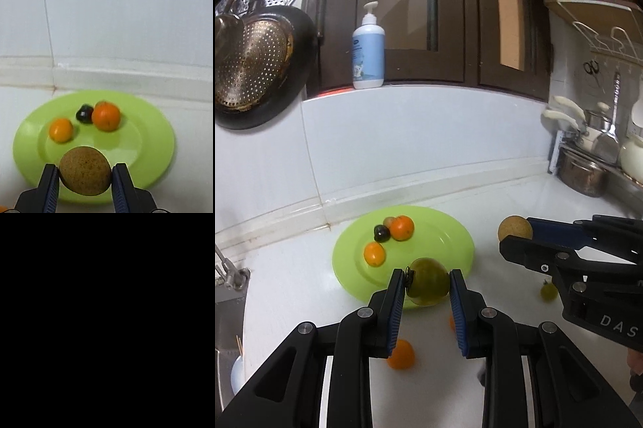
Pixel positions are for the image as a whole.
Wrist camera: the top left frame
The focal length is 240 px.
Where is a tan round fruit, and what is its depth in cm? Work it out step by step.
Position in the image: (85, 170)
Edge pixels: (59, 171), (111, 171)
Size in the image = 111 - 59 = 52 px
True size ≈ 2.5 cm
Distance = focal length · true size / size in the image = 240 · 2.5 / 52 = 11.5 cm
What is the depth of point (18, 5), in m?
0.40
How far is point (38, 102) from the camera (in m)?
0.43
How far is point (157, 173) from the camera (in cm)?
25.6
